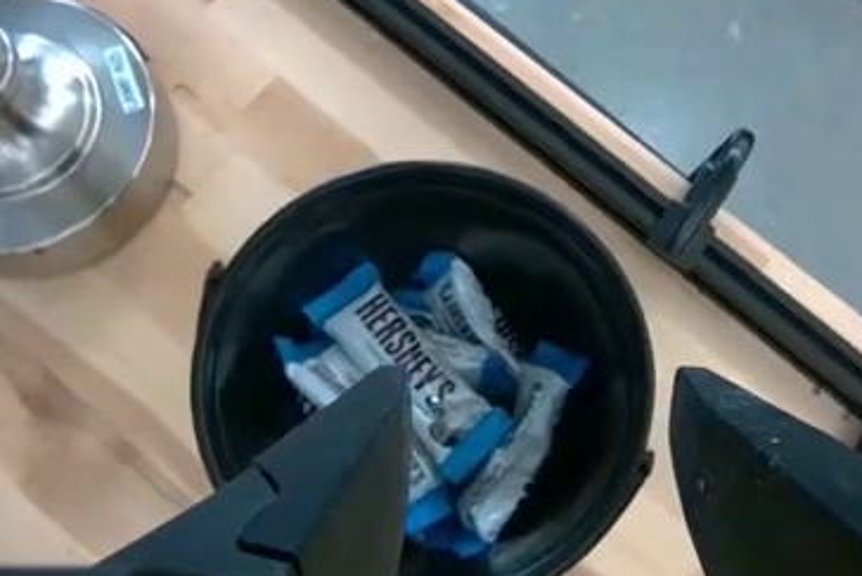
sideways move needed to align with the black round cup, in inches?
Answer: left by 1.9 inches
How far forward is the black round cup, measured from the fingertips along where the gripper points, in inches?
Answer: approximately 7.5 inches
